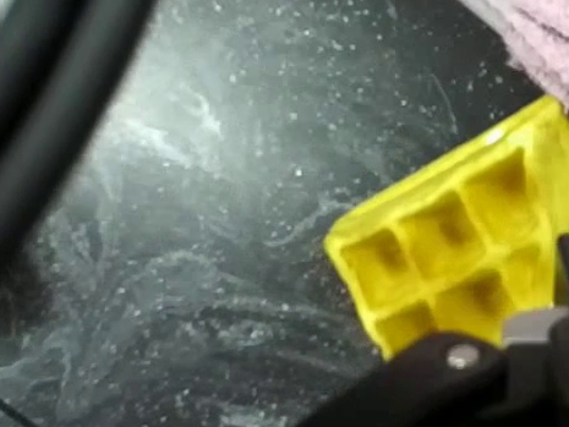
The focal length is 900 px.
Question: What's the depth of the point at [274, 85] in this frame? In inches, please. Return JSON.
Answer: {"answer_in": 12}

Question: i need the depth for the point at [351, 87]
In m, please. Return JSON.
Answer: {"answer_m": 0.29}

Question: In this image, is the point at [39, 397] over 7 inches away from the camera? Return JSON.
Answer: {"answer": true}

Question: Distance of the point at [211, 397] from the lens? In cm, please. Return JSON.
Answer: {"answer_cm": 34}

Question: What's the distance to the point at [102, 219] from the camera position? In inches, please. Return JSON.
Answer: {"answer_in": 14}

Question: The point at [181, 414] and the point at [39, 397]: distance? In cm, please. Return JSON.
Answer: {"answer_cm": 7}

